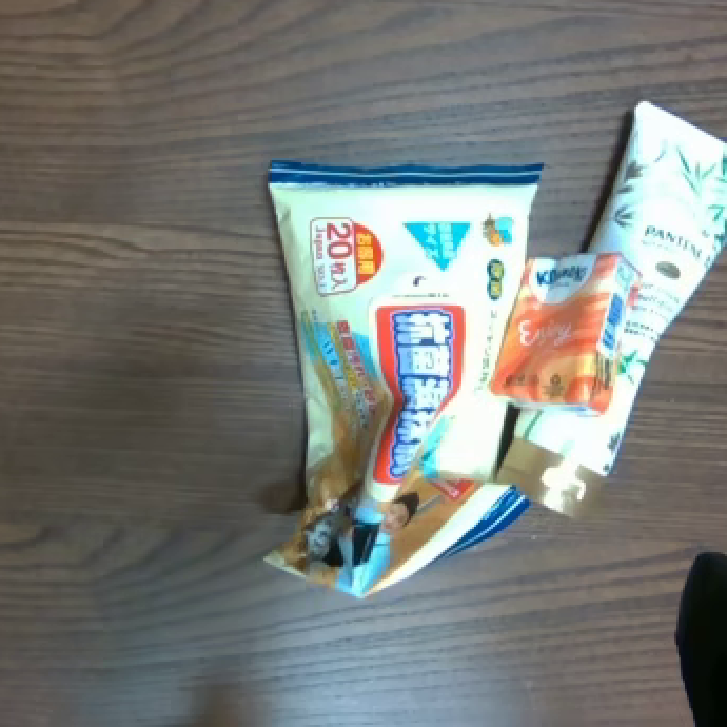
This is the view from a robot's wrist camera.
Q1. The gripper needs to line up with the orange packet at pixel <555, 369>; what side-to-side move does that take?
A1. I'd say 0.119 m right.

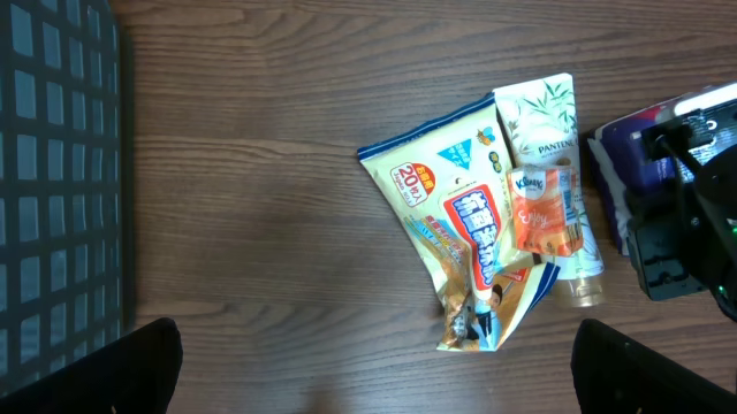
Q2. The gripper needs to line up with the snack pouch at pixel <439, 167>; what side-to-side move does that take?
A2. I'd say 0.061 m right.

